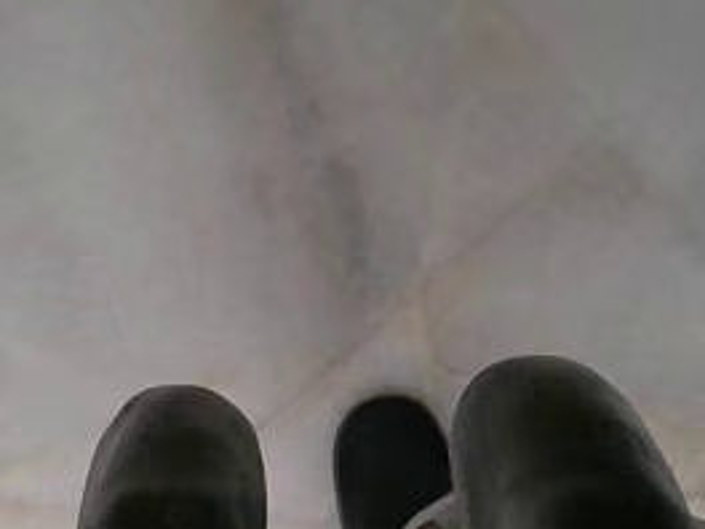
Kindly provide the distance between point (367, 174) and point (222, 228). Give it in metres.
Roughly 0.090m.
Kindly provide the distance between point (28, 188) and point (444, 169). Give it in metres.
Roughly 0.245m.
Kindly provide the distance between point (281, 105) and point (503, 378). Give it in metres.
Roughly 0.554m.
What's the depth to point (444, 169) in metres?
Its depth is about 0.647m.
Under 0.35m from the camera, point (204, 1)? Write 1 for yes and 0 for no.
0
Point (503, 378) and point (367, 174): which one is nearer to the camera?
Looks like point (503, 378).
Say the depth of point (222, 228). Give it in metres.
I'd say 0.640m.
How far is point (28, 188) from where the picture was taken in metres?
0.639m, roughly.
